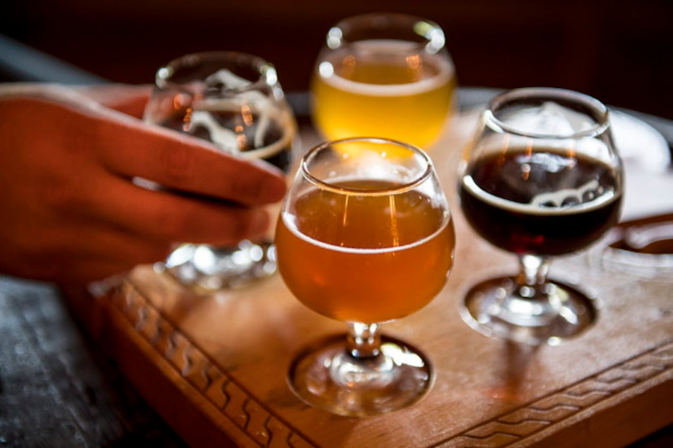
gripper opening for the snifter glass at column 365, row 269 ... 59mm
the glass foot at column 359, row 377 camera distance ... 488mm
the glass foot at column 359, row 377 measured length ... 53mm
the snifter glass at column 365, row 269 longest visible dimension ... 96mm
